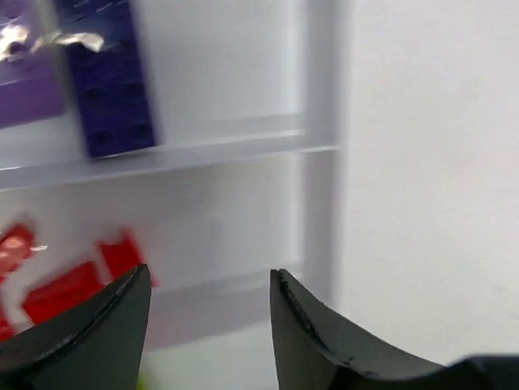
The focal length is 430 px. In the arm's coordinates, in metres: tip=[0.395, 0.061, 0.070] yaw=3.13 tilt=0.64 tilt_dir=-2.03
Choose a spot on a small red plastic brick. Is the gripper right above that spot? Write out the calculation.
Small red plastic brick: pixel (71, 288)
Going straight down, the gripper lands at: (174, 222)
Error right in the picture ≈ -0.049 m
Error up in the picture ≈ -0.021 m
Picture right, in the arm's axes = (cos(yaw), sin(yaw)) = (cos(3.13), sin(3.13)) = (-1.000, 0.012)
Picture up, in the arm's axes = (-sin(yaw), cos(yaw)) = (-0.012, -1.000)
Move = error right × picture right + error up × picture up = -0.049 × (-1.000, 0.012) + (-0.021) × (-0.012, -1.000) = (0.049, 0.020) m
Goal = tip + move = (0.395, 0.061) + (0.049, 0.020) = (0.444, 0.081) m
Length of the move = √(0.049² + 0.020²) = 0.053 m
Lined up (within 0.02 m)? 0.053 ≥ 0.02, so no
